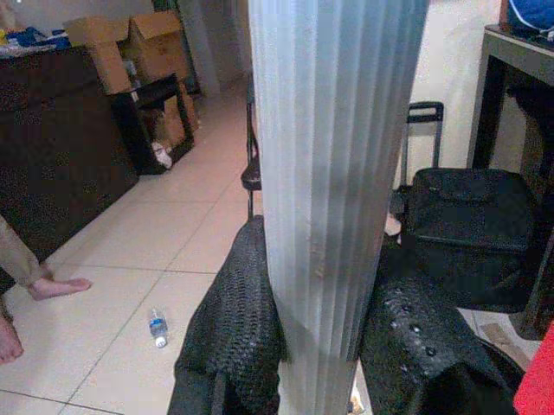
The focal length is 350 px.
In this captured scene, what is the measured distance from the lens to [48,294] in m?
1.297

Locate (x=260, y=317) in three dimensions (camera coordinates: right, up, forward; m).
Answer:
(-0.003, -0.020, 0.063)

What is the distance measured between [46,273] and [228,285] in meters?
1.712

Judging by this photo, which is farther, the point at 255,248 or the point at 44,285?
the point at 44,285

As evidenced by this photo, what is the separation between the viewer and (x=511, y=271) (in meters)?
0.885

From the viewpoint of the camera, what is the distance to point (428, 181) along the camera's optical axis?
117.3cm

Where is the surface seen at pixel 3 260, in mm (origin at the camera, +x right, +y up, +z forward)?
(-966, -196, 1221)

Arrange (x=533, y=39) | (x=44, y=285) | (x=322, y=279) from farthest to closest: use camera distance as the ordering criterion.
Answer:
(x=44, y=285)
(x=533, y=39)
(x=322, y=279)

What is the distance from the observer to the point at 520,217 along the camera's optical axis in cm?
93.5

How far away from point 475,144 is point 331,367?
1392mm

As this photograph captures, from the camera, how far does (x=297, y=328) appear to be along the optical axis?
0.068m

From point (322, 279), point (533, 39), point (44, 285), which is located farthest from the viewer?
point (44, 285)

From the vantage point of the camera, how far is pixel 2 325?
1142 millimetres

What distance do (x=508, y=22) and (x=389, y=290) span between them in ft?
4.114

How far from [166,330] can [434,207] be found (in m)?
0.900

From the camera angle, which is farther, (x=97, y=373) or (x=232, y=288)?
(x=97, y=373)

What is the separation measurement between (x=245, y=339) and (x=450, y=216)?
1.053 metres

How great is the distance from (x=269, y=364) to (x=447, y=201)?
112.3cm

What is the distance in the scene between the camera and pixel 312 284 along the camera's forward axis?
0.200 ft

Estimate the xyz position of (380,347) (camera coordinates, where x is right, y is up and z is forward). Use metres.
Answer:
(0.018, -0.026, 0.063)

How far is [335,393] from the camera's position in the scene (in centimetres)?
8.4

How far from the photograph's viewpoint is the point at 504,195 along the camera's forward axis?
102.7 cm
